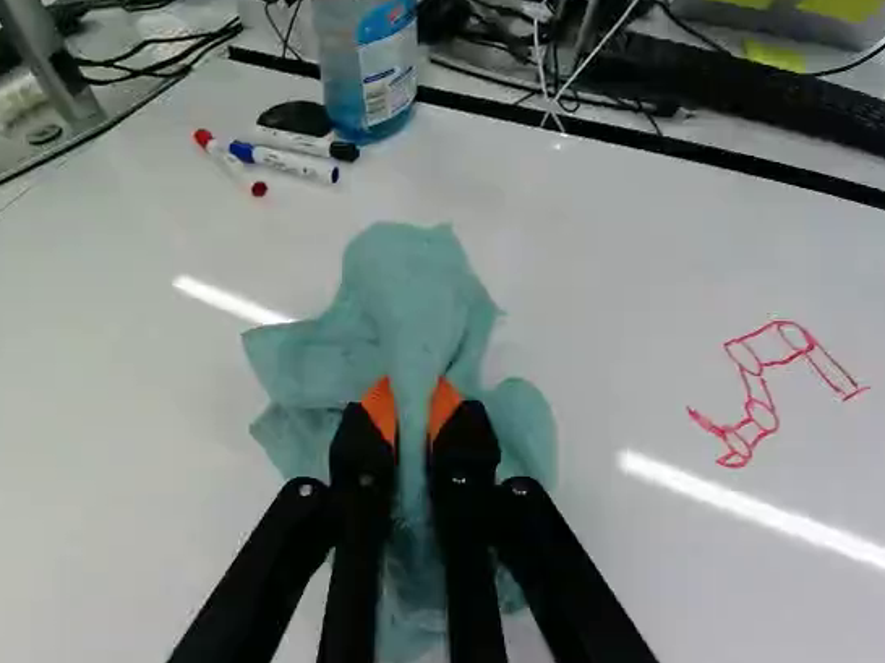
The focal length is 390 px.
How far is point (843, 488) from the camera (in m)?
0.233
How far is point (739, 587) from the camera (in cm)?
20.5
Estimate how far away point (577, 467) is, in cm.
23.9
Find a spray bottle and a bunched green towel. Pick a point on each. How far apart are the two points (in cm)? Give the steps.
Spray bottle: pixel (367, 51), depth ≈ 34.9 cm
Bunched green towel: pixel (418, 302), depth ≈ 18.5 cm
Gap in the image plane ≈ 24.2 cm
Depth gap = 34.9 - 18.5 = 16.4 cm
Straight-line distance = sqrt(gap in the image plane^2 + depth gap^2) = sqrt(24.2^2 + 16.4^2) = 29.2 cm
